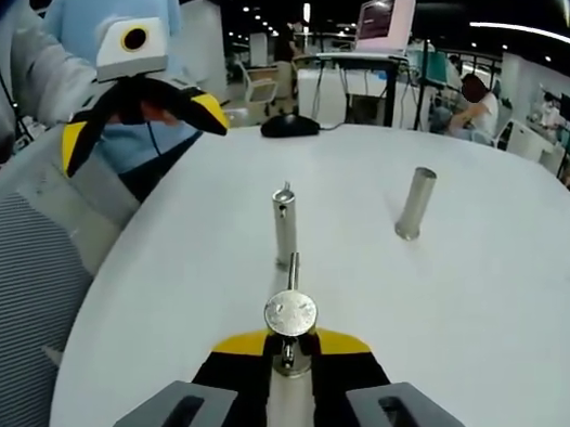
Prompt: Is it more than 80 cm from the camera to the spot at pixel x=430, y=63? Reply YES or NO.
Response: YES

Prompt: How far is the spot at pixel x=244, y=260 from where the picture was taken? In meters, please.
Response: Approx. 0.182 m

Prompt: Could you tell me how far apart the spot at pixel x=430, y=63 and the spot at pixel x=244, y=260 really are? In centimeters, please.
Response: Approx. 179.0 cm

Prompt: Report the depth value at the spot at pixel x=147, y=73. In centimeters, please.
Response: Approx. 17.3 cm

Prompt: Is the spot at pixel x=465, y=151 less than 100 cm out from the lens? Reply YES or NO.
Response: YES

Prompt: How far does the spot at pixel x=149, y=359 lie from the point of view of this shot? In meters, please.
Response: Approx. 0.111 m

